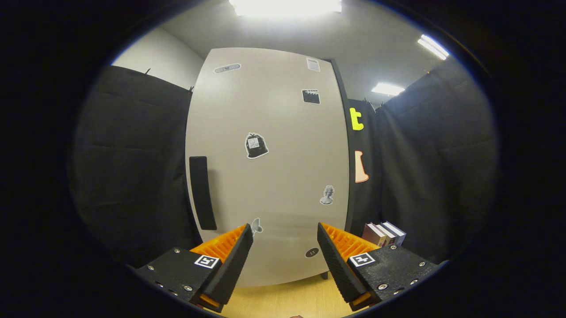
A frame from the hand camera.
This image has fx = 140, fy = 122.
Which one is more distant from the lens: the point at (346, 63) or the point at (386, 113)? point at (346, 63)
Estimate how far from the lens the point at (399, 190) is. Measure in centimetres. 78.5
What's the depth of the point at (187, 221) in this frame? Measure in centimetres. 86.4
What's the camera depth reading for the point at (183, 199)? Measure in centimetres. 88.9
